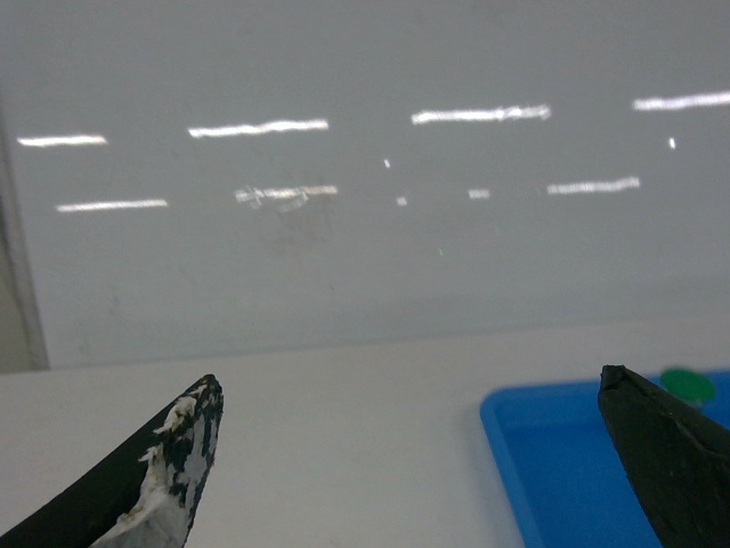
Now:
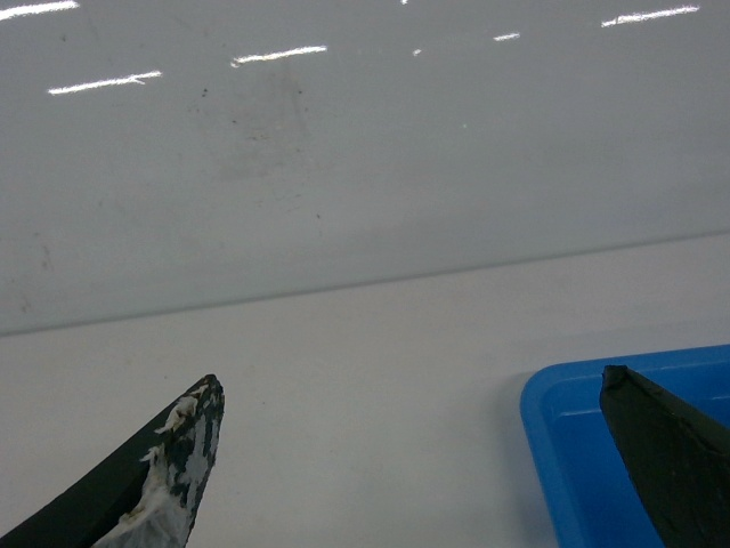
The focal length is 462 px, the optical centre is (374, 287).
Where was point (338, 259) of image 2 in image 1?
[343, 324]
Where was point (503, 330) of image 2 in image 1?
[469, 376]
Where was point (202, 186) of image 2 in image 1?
[249, 259]
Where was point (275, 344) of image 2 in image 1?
[292, 380]
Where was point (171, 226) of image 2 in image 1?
[219, 288]
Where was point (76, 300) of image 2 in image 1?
[127, 344]
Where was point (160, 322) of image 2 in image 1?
[196, 363]
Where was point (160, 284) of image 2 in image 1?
[199, 335]
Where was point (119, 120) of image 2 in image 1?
[200, 208]
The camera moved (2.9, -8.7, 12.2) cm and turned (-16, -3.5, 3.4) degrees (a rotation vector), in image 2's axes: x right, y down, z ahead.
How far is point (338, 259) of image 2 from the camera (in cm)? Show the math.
Same point in image 1: (343, 324)
Lens distortion: small
With the camera's turn undone = (343, 324) rotated by (16, 3.5, -3.4) degrees = (370, 195)
Parallax in y = 195 − 259 = -64 px
Pixels from centre = 195 − 287 = -92 px
Depth = (focal length × move down − pixels from centre × move ahead) ÷ parallax = (462 × (-8.7) − (-92) × 12.2) ÷ (-64) = (-4019.4 − (-1122.4)) ÷ (-64) = -2897 ÷ (-64) = 45.3 cm
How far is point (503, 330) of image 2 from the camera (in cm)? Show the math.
Same point in image 1: (469, 376)
Lens distortion: small
With the camera's turn undone = (469, 376) rotated by (16, 3.5, -3.4) degrees = (499, 240)
Parallax in y = 240 − 330 = -90 px
Pixels from centre = 240 − 287 = -47 px
Depth = (focal length × move down − pixels from centre × move ahead) ÷ parallax = (462 × (-8.7) − (-47) × 12.2) ÷ (-90) = (-4019.4 − (-573.4)) ÷ (-90) = -3446 ÷ (-90) = 38.3 cm
